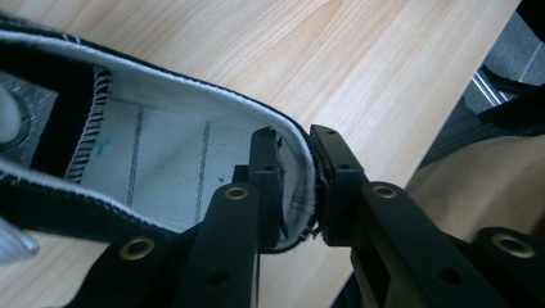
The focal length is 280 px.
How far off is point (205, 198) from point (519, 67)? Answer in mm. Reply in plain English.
Roughly 1514 mm in a straight line.

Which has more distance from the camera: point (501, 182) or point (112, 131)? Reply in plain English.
Point (501, 182) is farther.

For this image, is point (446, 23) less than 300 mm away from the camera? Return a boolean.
True

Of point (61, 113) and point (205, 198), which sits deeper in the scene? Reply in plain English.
Probably point (205, 198).

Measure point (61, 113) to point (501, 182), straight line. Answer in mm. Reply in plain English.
They're about 301 mm apart.

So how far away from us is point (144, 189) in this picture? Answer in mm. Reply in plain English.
139 mm, roughly.

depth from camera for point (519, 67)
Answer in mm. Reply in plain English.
1154 mm.

